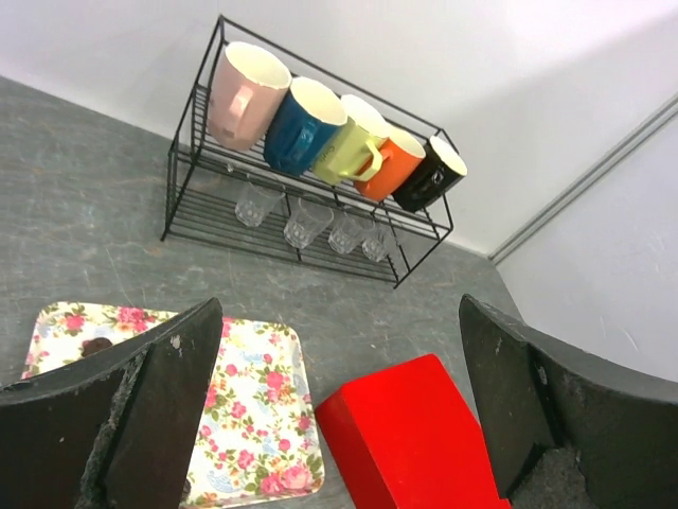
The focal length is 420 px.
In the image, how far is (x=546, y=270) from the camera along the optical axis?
3.419ft

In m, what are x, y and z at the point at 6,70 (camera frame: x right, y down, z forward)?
(-0.502, -0.275, 0.610)

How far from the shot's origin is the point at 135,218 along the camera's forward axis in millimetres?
568

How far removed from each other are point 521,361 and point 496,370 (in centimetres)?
1.8

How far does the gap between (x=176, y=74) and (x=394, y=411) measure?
1.988 ft

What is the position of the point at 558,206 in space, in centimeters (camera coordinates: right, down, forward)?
(54.0, -12.6, 104.2)

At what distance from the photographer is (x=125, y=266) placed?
51.5cm

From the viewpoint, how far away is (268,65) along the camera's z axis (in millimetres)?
504

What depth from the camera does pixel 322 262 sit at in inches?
28.47

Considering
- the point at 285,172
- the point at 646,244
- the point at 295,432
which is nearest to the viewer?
the point at 295,432

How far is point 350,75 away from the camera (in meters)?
0.716

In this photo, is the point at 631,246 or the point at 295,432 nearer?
the point at 295,432

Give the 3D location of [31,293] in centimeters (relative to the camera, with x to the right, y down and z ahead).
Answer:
(-33.2, 3.9, 43.4)

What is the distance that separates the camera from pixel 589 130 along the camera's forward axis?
90.2 cm

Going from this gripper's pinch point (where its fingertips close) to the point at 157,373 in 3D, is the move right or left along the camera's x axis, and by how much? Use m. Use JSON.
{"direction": "left", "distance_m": 0.042}

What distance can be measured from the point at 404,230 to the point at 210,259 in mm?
348

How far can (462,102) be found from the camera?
79.3 centimetres

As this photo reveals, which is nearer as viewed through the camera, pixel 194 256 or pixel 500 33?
pixel 194 256

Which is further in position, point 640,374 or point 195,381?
point 195,381

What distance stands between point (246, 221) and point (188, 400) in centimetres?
56.5

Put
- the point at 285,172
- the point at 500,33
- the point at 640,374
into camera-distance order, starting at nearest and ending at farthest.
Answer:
the point at 640,374, the point at 285,172, the point at 500,33

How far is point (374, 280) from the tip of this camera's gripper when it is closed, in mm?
632

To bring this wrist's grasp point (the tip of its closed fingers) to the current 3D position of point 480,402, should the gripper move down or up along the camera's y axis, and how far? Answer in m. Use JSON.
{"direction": "down", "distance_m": 0.027}

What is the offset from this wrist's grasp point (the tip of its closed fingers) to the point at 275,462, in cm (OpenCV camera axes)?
(-7.5, 21.0, 30.6)

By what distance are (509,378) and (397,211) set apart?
602 millimetres

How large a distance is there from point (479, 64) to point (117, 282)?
68.5 centimetres

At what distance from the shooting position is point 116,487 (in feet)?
0.262
